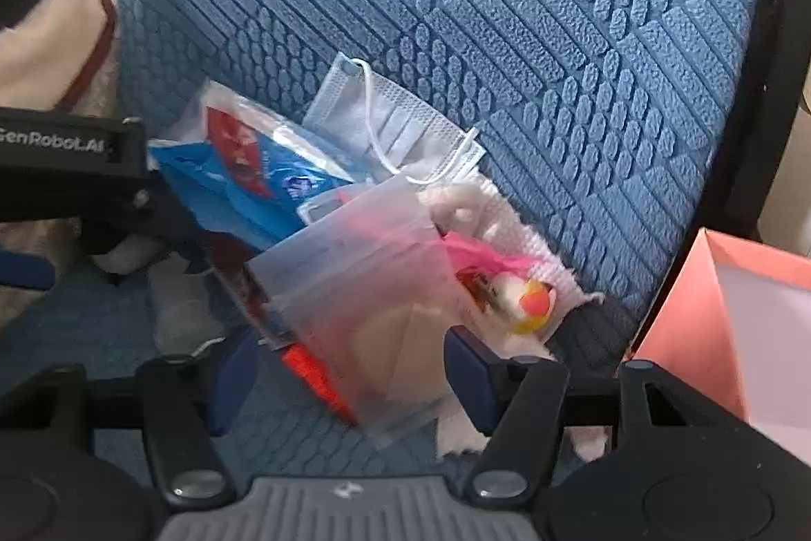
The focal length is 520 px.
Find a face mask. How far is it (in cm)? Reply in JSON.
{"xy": [360, 109], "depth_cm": 26.4}
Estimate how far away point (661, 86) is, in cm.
18.5
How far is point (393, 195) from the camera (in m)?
0.23
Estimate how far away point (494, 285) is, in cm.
22.9
